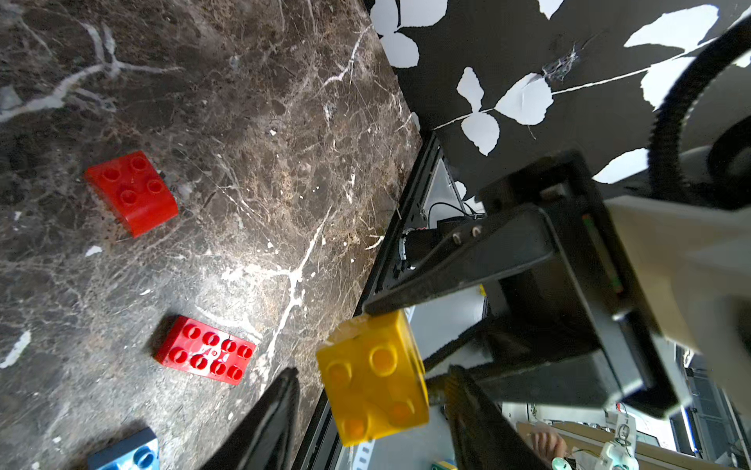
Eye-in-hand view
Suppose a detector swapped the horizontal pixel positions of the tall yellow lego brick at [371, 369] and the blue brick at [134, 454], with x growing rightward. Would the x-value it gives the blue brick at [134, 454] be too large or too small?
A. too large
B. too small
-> A.
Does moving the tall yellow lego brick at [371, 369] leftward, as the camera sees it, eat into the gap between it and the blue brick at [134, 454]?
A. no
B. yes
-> B.
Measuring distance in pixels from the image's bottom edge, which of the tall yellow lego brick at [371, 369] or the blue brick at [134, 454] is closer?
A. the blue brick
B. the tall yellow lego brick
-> A.
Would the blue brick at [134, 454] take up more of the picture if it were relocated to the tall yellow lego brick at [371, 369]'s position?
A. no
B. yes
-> B.
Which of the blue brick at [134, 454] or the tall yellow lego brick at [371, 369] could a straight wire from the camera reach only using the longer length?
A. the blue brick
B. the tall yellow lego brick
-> A.
